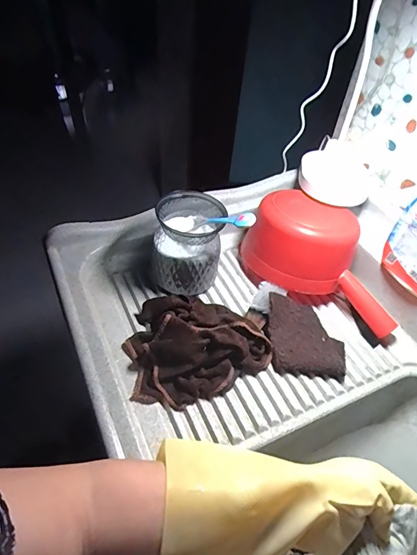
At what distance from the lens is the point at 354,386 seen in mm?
523

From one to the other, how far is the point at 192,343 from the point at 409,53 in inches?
20.49

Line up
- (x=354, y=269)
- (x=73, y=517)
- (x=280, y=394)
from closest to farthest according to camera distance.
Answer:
(x=73, y=517) < (x=280, y=394) < (x=354, y=269)

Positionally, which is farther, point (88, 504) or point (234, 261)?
point (234, 261)

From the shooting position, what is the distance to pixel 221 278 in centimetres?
61.5

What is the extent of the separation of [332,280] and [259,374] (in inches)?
7.53

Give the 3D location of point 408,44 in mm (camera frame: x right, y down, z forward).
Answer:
(291, -339, 551)

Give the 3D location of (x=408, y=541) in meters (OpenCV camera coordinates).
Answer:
(0.204, 0.271, 0.389)

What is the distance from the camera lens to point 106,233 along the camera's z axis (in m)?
0.595

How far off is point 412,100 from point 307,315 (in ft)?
1.184

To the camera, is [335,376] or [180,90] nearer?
[335,376]

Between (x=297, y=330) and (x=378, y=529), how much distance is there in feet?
0.830

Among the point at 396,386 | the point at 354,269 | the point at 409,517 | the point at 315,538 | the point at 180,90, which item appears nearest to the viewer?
the point at 315,538

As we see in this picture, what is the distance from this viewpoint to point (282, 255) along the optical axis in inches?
22.89

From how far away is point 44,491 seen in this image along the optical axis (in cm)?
28.2

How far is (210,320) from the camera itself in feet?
1.677

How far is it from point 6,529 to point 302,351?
0.398 metres

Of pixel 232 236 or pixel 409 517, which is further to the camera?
pixel 232 236

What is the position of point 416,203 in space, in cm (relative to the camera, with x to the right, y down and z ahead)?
(28.8, -10.3, 52.6)

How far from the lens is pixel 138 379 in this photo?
0.473 metres

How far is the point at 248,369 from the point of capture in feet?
1.646

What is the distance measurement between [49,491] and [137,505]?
0.223 feet

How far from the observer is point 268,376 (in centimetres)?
51.4
